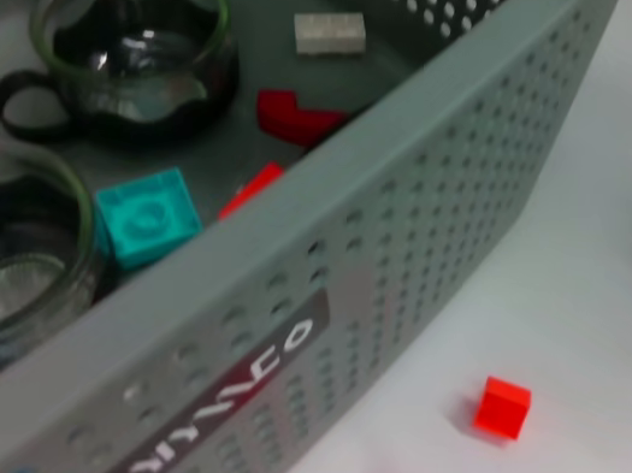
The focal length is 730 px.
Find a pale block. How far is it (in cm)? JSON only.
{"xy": [331, 33], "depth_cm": 33.6}
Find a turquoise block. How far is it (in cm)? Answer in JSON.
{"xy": [148, 217], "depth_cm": 27.5}
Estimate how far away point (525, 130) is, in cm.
20.7
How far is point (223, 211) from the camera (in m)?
0.287
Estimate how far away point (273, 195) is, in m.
0.113
